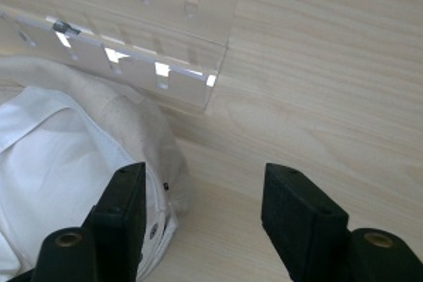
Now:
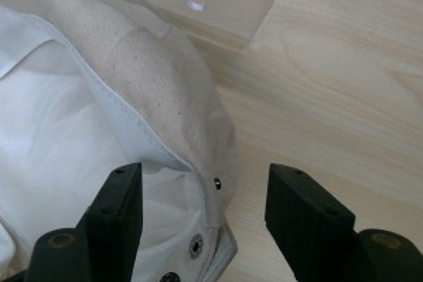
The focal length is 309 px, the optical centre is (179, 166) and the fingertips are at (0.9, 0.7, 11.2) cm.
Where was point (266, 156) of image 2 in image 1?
[220, 191]
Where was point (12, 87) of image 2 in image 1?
[32, 141]
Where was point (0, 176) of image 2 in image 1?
[16, 207]
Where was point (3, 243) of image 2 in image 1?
[10, 261]
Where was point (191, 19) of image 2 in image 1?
[162, 94]
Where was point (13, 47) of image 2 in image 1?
[37, 113]
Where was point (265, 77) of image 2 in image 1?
[216, 133]
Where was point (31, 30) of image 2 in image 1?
[52, 101]
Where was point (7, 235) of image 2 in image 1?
[14, 256]
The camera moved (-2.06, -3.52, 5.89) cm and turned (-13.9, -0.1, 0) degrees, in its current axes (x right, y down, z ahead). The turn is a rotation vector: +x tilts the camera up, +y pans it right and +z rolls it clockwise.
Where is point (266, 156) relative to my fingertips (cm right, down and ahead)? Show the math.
In image 1: (220, 191)
Lens distortion: small
With the camera's turn undone = (220, 191) rotated by (13.9, 0.1, 0) degrees = (221, 116)
Shift in x = 221 - 266 = -45 px
Pixels from centre = 221 - 179 = 42 px
Depth = (focal length * move right - pixels from centre * move ahead) / shift = (309 * (-2.06) - 42 * 5.89) / (-45) = (-636.54 - 247.38) / (-45) = -883.92 / (-45) = 19.6 cm
Right of the camera = (x - centre x) * depth / focal length = (266 - 179) * 19.6 / 309 = 5.5 cm
Down from the camera = (y - centre y) * depth / focal length = (156 - 166) * 19.6 / 309 = -0.6 cm
From the fingertips = (right, down, depth) - fingertips = (5.5, -0.6, 19.6) - (0.9, 0.7, 11.2) = (4.6, -1.3, 8.4) cm
Between the fingers? no
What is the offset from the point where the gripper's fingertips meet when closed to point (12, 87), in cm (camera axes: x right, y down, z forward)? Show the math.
In image 1: (32, 141)
Lens distortion: small
With the camera's turn undone = (32, 141) rotated by (13.9, 0.1, 0) degrees = (25, 63)
Shift in y = 63 - 87 = -24 px
Pixels from centre = 63 - 166 = -103 px
Depth = (focal length * move down - pixels from centre * move ahead) / shift = (309 * (-3.52) - (-103) * 5.89) / (-24) = (-1087.68 - (-606.67)) / (-24) = -481.01 / (-24) = 20.0 cm
Right of the camera = (x - centre x) * depth / focal length = (12 - 179) * 20.0 / 309 = -10.8 cm
Down from the camera = (y - centre y) * depth / focal length = (87 - 166) * 20.0 / 309 = -5.1 cm
From the fingertips = (right, down, depth) - fingertips = (-10.8, -5.1, 20.0) - (0.9, 0.7, 11.2) = (-11.7, -5.8, 8.8) cm
Between the fingers? no
